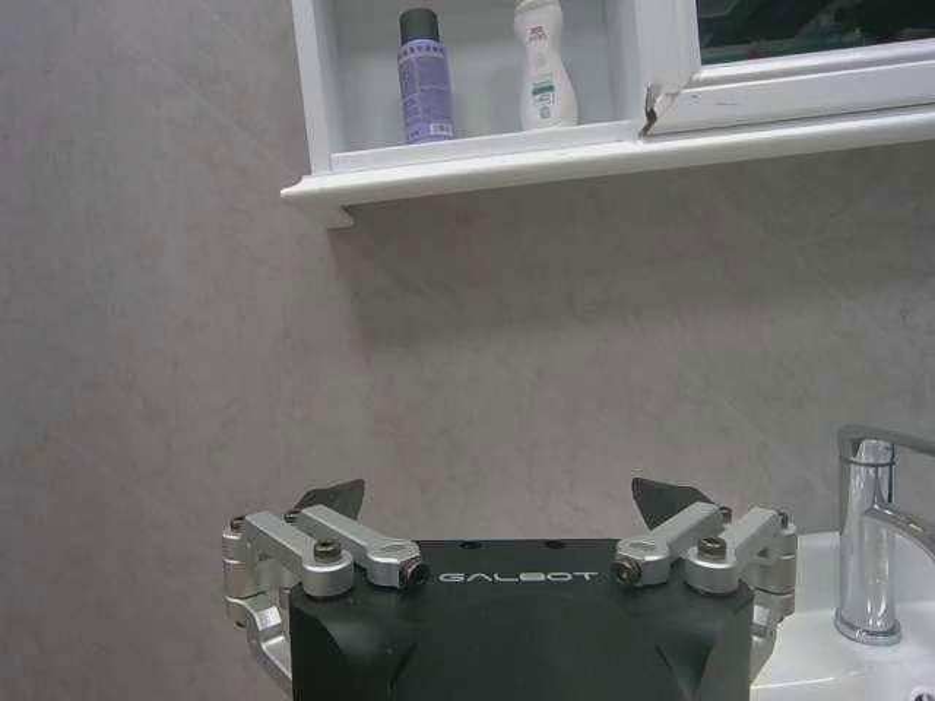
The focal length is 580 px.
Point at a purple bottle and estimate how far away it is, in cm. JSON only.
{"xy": [424, 59], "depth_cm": 49.7}
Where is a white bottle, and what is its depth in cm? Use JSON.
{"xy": [547, 102], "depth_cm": 49.6}
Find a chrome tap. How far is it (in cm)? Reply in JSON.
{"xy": [865, 617], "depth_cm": 52.3}
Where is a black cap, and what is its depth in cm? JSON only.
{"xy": [417, 22], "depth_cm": 49.4}
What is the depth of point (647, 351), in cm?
59.1
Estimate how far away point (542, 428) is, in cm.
59.9
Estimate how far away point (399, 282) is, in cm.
59.3
